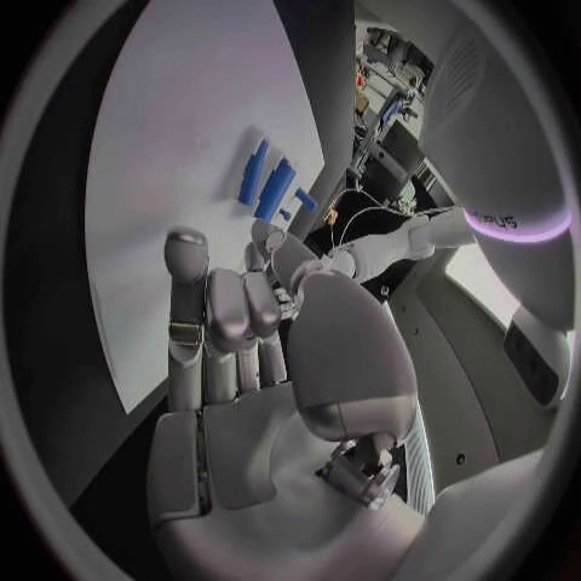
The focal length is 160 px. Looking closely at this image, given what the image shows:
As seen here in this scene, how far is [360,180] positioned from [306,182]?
3.545 feet

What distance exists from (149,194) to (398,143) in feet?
4.554

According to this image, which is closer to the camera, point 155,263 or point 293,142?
point 155,263

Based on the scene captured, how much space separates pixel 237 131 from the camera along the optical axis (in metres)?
0.098

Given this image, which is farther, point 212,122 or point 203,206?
point 203,206

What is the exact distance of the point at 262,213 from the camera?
16.6cm

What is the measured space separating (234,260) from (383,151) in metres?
1.235

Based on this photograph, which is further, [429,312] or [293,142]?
[429,312]

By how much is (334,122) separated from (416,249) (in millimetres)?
404

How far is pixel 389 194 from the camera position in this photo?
1011 millimetres

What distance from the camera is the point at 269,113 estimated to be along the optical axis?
0.109 meters

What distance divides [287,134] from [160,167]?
0.137m

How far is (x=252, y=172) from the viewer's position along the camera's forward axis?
119 millimetres

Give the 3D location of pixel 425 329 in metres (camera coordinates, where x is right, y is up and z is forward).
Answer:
(1.993, -0.460, 1.819)

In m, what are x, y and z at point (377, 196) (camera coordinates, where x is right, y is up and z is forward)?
(0.708, 0.588, 1.088)

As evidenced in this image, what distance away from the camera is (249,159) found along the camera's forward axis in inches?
4.73

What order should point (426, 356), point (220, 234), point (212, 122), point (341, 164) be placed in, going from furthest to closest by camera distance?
point (426, 356), point (341, 164), point (220, 234), point (212, 122)

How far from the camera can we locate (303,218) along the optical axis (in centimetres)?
47.3

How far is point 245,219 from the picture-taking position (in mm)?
192

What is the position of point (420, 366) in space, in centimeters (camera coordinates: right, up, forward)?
(180.6, -82.5, 167.1)

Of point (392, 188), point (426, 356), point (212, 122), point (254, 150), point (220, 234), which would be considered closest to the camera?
point (212, 122)

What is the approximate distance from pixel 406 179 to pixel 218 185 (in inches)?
51.32

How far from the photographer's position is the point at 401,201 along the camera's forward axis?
168.4cm
